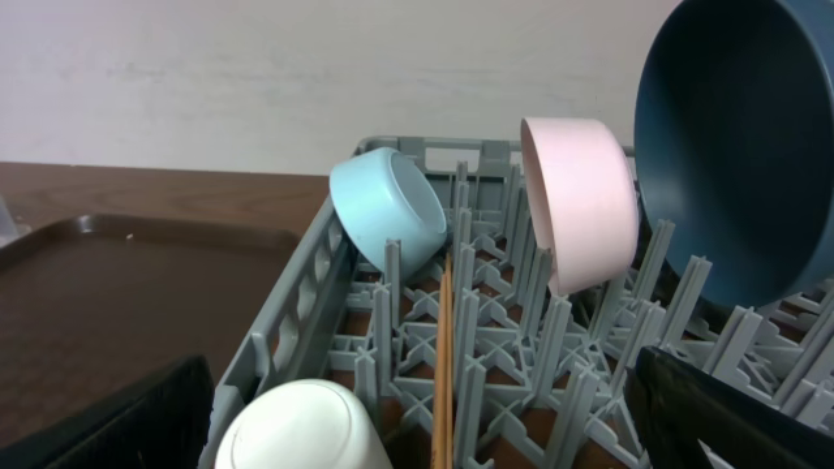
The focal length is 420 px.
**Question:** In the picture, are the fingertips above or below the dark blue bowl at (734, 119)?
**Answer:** Below

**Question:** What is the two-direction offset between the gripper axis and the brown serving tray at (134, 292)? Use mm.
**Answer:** 258 mm left, 139 mm down

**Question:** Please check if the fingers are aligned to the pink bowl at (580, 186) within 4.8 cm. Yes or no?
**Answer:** No

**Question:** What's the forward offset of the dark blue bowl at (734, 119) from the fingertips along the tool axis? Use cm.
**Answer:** 23.5 cm

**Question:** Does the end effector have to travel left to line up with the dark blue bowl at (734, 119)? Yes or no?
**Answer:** No

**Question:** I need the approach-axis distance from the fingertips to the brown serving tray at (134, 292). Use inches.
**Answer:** 10.0 in

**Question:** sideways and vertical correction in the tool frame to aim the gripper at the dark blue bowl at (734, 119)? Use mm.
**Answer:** 228 mm right, 21 mm up

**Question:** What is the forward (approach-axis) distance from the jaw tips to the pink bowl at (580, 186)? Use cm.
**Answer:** 14.5 cm

